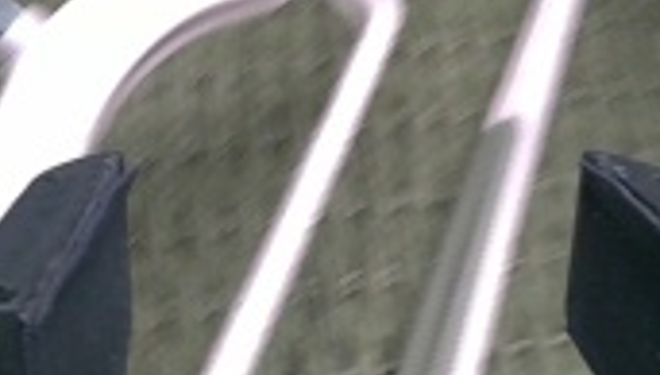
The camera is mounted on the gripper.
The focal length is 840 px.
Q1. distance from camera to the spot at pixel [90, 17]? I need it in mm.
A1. Roughly 159 millimeters

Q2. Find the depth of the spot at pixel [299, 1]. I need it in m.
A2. Roughly 0.279 meters

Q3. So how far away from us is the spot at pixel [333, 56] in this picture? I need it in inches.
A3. Roughly 10.7 inches

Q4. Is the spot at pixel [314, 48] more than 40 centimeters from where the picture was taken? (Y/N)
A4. N

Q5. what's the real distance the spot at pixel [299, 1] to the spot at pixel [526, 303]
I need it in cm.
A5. Roughly 12.1 centimeters

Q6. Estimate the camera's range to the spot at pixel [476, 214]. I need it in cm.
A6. Roughly 24.6 centimeters

